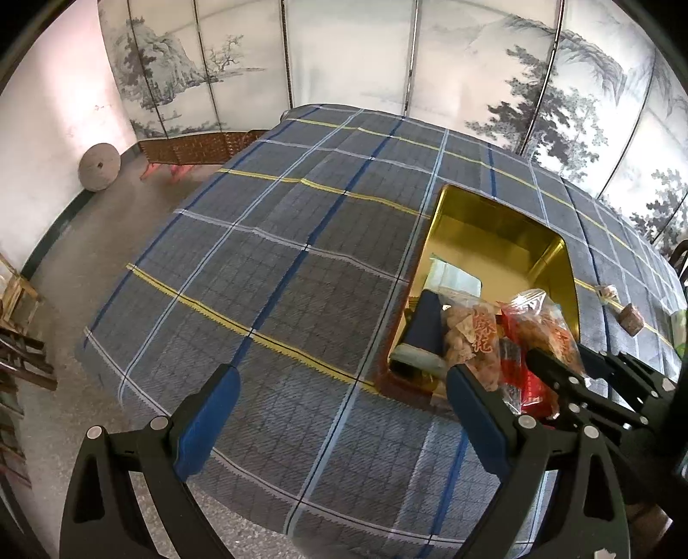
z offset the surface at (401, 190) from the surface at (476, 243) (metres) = 0.050
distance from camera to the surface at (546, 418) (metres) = 0.157
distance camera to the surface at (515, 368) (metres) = 0.162
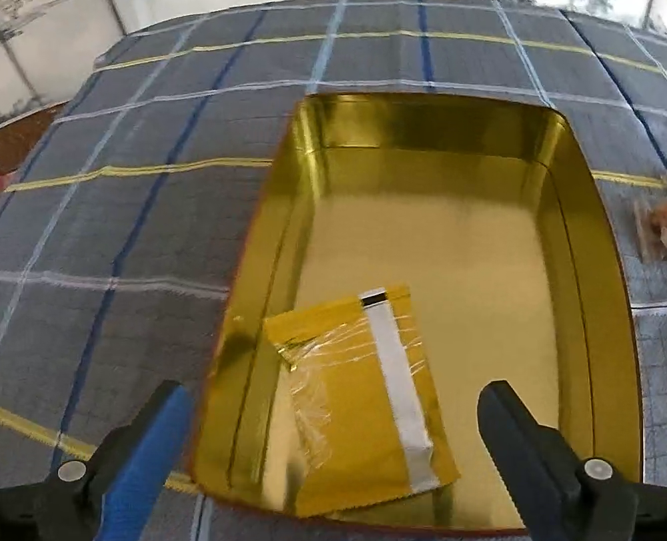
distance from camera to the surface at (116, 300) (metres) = 0.238
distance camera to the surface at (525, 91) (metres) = 0.312
